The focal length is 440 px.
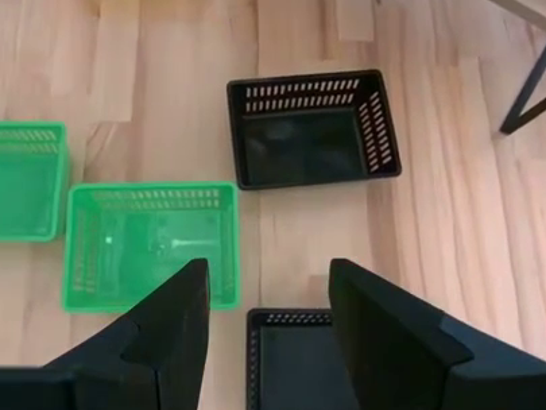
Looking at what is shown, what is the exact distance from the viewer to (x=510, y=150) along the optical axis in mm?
499

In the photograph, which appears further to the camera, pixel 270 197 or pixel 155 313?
pixel 270 197

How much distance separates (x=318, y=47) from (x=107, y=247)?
1.059 ft

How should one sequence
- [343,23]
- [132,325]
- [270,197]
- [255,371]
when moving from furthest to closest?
1. [343,23]
2. [270,197]
3. [255,371]
4. [132,325]

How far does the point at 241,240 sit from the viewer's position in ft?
1.447

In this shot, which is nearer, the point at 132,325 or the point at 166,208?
the point at 132,325

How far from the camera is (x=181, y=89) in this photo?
47.4 cm

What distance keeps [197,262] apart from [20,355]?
0.383 m

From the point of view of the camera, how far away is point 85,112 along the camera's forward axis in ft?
1.494

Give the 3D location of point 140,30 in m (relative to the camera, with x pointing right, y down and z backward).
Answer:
(-0.153, -0.202, -0.487)

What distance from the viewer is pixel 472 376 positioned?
0.059m

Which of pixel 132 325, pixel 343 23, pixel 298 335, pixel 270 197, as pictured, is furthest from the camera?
pixel 343 23

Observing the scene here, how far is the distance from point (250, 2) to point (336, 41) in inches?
4.42

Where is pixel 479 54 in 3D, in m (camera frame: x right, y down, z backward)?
(0.238, -0.175, -0.526)

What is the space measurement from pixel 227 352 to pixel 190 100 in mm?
266

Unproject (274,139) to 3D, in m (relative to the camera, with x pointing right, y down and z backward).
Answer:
(0.000, -0.070, -0.471)

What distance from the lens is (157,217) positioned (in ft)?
1.425

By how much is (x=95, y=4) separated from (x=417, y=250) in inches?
17.85

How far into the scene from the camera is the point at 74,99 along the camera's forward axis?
0.458 meters

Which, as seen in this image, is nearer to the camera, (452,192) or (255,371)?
(255,371)

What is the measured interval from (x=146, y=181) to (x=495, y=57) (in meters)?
0.425

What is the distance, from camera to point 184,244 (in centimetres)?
43.2

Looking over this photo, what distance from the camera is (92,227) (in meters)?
0.409
